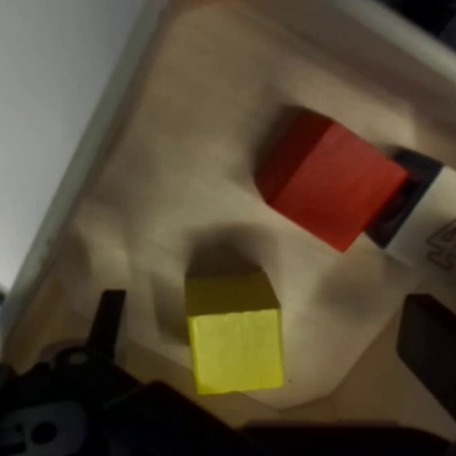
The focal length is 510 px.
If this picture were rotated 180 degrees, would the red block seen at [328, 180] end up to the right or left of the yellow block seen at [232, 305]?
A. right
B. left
B
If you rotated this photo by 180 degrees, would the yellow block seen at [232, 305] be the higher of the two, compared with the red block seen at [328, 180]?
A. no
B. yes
B
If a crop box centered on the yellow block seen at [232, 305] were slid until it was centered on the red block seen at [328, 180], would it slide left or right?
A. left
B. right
B
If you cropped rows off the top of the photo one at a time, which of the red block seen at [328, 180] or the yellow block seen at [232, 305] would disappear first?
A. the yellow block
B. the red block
B
